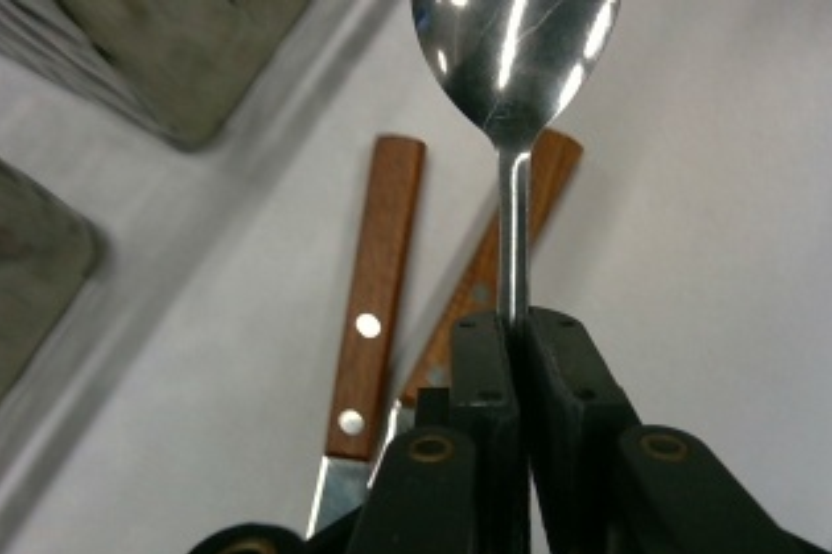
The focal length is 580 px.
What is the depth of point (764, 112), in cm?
20.2
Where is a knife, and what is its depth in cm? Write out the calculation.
Location: (355, 433)
Edges: (344, 333), (388, 341)
Span in pixels = sqrt((388 - 344)^2 + (341 - 333)^2) = 45 px
Physical span ≈ 1.3 cm
Distance from the camera = focal length * physical span / span in pixels = 580 * 1.3 / 45 = 16.8 cm
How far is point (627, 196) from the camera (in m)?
0.190
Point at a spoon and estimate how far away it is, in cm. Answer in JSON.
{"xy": [508, 48], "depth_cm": 8.9}
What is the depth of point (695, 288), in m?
0.186
